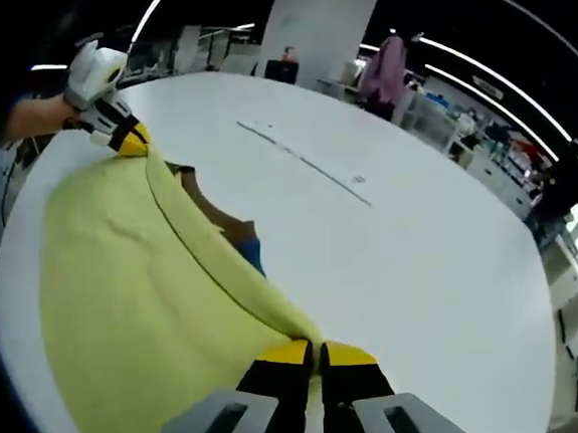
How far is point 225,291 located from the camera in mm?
120

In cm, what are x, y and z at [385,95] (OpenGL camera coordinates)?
(68.0, 93.1, -129.4)

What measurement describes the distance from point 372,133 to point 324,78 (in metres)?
2.280

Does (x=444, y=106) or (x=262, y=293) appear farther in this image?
(x=444, y=106)

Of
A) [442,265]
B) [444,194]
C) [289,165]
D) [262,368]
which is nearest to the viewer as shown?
[262,368]

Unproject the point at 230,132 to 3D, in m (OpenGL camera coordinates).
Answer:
(-0.099, 0.143, -0.329)

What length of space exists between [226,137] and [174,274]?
251mm

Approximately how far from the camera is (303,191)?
0.225m

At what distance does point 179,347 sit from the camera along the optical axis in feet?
0.287

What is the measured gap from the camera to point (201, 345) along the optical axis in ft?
0.301

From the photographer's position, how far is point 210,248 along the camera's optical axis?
0.134 metres

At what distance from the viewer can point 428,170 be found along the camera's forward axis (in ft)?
1.273

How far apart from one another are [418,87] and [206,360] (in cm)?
507.2

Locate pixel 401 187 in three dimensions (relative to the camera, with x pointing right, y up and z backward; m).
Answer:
(0.165, 0.047, -0.284)

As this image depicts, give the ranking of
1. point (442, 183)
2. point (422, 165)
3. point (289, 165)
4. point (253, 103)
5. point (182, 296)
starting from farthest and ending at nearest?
point (253, 103), point (422, 165), point (442, 183), point (289, 165), point (182, 296)

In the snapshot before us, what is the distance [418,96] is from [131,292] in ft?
7.833

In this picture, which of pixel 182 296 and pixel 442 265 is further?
pixel 442 265

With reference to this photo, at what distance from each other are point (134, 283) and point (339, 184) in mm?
231

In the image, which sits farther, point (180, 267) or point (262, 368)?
point (180, 267)

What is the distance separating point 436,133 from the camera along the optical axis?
5.054 ft

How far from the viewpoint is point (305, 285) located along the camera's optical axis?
0.140m

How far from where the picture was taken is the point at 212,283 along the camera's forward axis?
0.122 metres

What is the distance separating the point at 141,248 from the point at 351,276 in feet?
0.532
